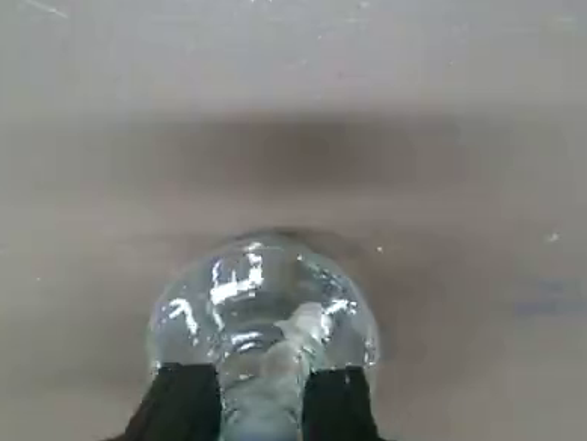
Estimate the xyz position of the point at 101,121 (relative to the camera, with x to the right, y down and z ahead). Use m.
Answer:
(-0.071, -0.037, 0.218)

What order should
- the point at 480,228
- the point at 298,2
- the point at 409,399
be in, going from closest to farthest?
the point at 298,2 → the point at 480,228 → the point at 409,399

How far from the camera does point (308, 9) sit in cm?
20.6

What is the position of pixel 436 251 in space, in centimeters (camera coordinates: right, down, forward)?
(5.7, 1.2, 23.1)

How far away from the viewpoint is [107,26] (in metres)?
0.21

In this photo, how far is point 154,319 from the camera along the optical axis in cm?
23.2

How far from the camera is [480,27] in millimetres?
207

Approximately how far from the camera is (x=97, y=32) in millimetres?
209

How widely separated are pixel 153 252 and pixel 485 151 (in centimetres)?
13.4

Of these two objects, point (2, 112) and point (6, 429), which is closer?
point (2, 112)

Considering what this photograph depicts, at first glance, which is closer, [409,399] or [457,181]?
[457,181]

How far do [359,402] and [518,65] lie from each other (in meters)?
0.15

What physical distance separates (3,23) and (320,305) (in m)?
0.15

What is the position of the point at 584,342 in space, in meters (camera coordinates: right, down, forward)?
(0.122, 0.051, 0.241)

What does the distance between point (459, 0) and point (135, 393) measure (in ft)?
0.66

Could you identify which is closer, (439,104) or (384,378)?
(439,104)

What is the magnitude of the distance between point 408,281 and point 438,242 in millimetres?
20

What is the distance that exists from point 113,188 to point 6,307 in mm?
69

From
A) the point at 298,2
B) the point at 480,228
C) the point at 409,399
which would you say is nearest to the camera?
the point at 298,2

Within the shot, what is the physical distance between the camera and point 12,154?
22.2cm

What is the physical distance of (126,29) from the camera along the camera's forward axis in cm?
20.8

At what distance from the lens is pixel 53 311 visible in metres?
0.24

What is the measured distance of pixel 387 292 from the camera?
236 millimetres
